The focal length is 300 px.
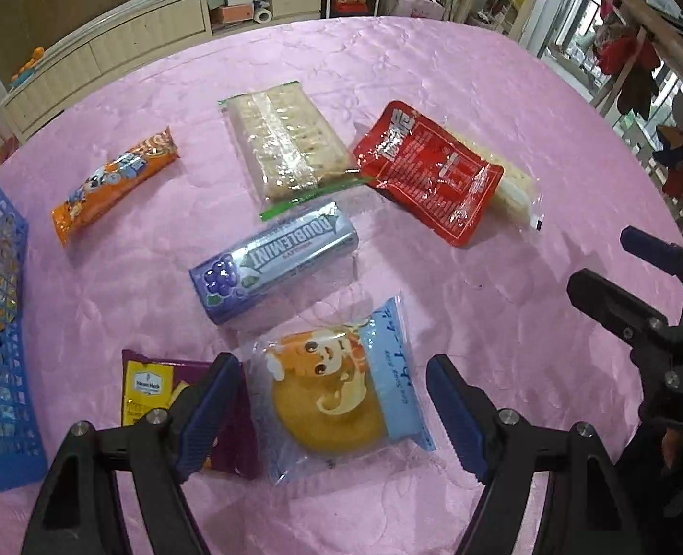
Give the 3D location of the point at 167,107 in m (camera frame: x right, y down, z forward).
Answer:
(-0.153, -0.152, 0.194)

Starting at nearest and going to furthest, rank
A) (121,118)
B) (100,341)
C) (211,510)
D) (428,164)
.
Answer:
(211,510), (100,341), (428,164), (121,118)

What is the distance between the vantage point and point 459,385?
0.291 feet

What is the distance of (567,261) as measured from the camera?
0.544ft

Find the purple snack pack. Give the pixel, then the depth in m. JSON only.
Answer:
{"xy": [167, 386], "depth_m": 0.109}

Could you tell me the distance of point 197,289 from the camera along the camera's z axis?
11.8cm

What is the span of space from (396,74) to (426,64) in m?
0.06

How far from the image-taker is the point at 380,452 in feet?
0.38

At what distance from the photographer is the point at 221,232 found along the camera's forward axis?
0.15 meters

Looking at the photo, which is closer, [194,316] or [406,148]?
[194,316]

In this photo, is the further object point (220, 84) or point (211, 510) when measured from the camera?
point (220, 84)

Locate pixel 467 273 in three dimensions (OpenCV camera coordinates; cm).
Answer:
(7.1, -0.2, 15.4)

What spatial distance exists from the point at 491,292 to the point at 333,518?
5.66 inches

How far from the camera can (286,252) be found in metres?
0.13

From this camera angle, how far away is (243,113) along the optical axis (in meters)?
0.17

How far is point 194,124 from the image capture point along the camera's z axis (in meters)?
0.18

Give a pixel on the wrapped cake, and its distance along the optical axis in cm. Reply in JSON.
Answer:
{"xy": [341, 395], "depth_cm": 10.1}

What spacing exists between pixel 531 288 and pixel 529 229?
45 millimetres

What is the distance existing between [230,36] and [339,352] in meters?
0.39
